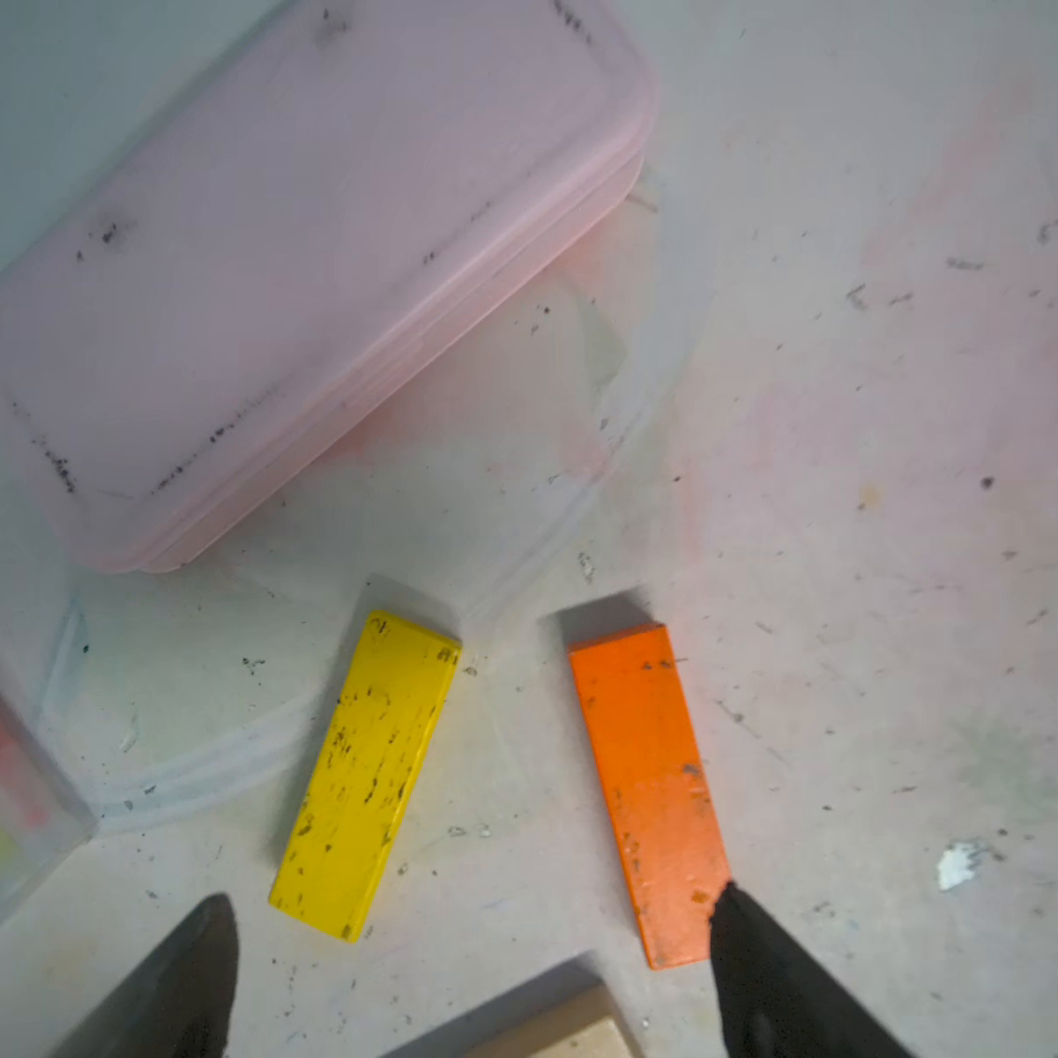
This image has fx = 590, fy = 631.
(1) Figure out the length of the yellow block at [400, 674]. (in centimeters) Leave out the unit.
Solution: 8.9
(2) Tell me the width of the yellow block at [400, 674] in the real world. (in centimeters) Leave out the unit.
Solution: 2.9
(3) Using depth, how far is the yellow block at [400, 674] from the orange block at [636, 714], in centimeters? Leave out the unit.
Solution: 6.8
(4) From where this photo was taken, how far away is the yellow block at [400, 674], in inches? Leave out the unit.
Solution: 6.9
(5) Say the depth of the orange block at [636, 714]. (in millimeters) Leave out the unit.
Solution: 168
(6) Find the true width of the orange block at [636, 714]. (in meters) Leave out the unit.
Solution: 0.028
